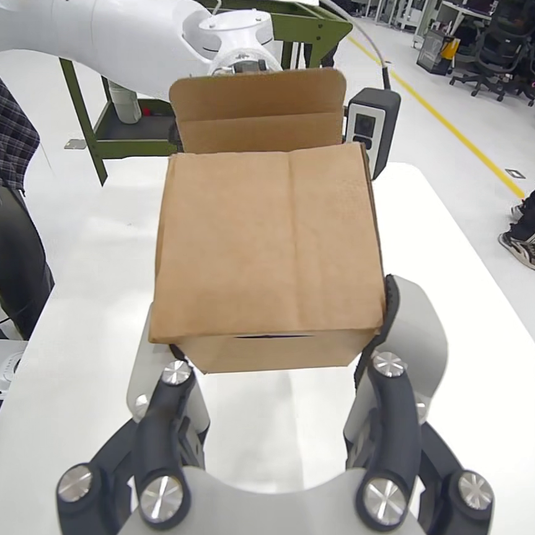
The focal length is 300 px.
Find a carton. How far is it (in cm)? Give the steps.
Location: (268, 254)
Opposite edges: (158, 227), (374, 215)
Apparent size = √((374 − 158)² + (227 − 215)²) = 216 px
Physical size ≈ 7.5 cm
Depth = focal length × physical size ÷ apparent size = 300 × 7.5 ÷ 216 = 10.4 cm
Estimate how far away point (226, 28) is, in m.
0.273
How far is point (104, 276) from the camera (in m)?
0.379
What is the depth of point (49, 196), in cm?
155.1
